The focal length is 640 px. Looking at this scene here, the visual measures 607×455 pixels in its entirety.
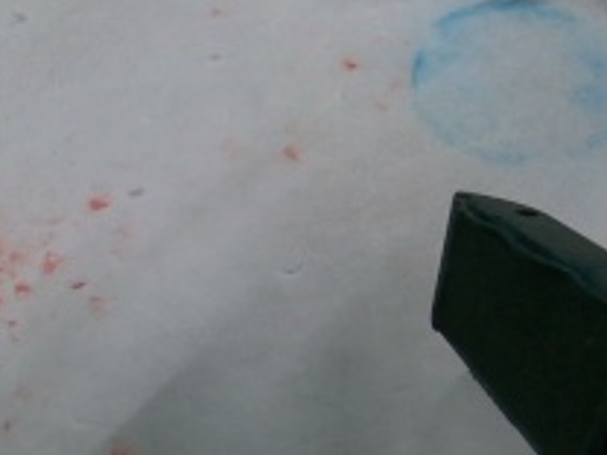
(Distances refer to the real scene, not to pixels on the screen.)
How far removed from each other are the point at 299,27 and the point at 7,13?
0.289 ft

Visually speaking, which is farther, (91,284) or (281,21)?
(281,21)

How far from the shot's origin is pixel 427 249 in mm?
132

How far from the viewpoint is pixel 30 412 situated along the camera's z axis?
116mm

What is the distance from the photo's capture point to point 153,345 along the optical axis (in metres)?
0.123

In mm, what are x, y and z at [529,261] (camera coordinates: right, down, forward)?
(28, 4, 87)

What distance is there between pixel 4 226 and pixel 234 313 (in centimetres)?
6.0

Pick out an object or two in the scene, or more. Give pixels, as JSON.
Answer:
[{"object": "blue ring stain", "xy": [526, 80]}]

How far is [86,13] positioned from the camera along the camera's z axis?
0.583 feet

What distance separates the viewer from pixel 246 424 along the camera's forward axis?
114 mm

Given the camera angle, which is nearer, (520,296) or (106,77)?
(520,296)

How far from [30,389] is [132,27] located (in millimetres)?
103

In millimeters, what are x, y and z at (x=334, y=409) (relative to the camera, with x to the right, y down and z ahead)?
(5, 33, 116)

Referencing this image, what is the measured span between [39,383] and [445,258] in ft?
0.263

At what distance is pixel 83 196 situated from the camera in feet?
0.470

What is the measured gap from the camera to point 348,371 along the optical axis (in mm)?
119

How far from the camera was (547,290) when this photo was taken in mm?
85
